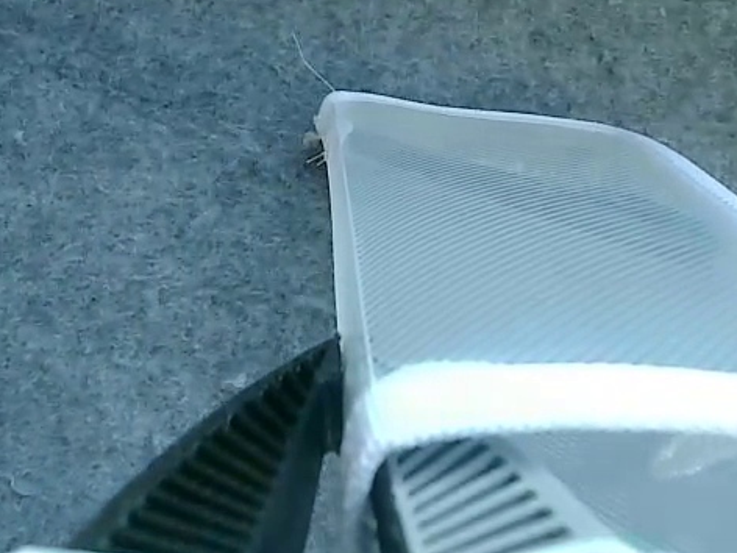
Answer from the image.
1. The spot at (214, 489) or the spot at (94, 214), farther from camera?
spot at (94, 214)
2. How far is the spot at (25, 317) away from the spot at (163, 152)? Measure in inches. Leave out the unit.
3.3
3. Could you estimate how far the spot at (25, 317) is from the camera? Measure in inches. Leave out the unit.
10.7
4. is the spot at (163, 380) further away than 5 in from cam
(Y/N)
Y.
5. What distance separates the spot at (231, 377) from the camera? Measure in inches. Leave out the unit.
10.8
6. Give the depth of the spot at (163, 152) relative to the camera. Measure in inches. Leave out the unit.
11.1
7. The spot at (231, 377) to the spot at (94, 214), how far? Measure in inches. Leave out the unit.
3.3
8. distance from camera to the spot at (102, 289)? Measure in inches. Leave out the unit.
10.8
